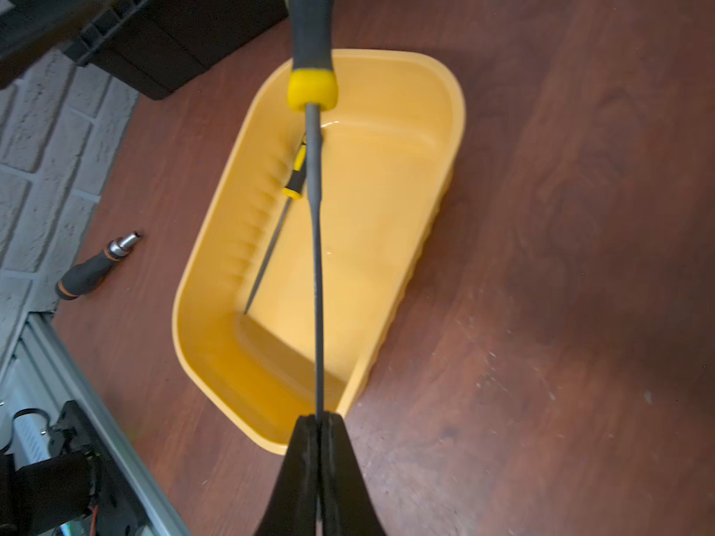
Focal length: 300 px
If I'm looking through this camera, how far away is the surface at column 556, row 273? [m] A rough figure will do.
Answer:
0.20 meters
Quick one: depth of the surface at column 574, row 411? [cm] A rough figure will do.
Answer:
19 centimeters
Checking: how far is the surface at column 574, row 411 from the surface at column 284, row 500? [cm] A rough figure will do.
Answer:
19 centimeters
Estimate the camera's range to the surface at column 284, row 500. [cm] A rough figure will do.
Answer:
6 centimeters
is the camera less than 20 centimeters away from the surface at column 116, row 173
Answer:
no
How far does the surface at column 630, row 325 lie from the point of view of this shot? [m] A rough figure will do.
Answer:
0.18 meters
